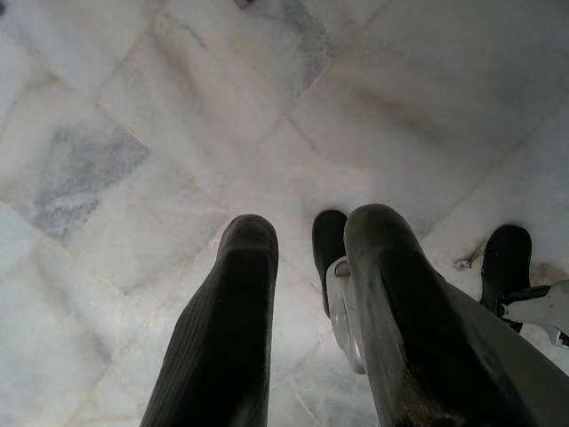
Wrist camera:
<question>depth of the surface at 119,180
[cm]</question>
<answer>66.1 cm</answer>
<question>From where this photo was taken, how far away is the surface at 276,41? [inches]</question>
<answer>24.6 in</answer>
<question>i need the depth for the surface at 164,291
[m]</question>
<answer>0.673 m</answer>
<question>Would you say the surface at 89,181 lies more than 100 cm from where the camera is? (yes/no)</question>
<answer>No</answer>
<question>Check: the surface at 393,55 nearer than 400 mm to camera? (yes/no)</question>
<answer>No</answer>
